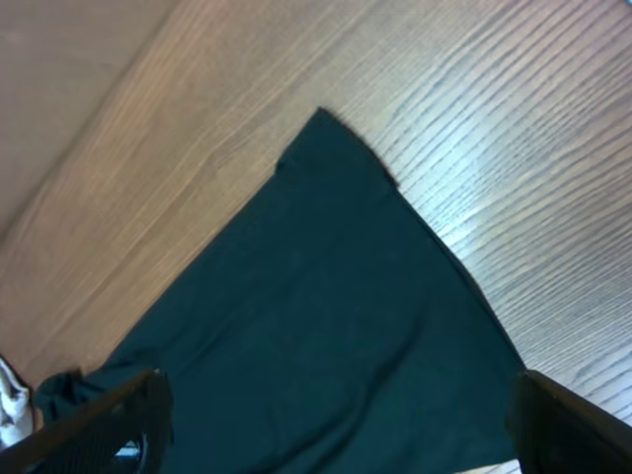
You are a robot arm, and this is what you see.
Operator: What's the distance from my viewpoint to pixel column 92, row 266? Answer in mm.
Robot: 585mm
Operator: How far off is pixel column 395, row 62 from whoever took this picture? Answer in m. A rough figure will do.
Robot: 0.39m
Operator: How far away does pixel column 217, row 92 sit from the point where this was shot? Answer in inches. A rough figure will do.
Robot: 19in
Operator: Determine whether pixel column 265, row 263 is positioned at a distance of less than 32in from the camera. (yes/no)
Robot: Yes
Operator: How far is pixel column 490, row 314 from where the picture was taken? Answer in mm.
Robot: 381mm
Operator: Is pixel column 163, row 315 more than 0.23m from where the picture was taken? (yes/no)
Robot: Yes
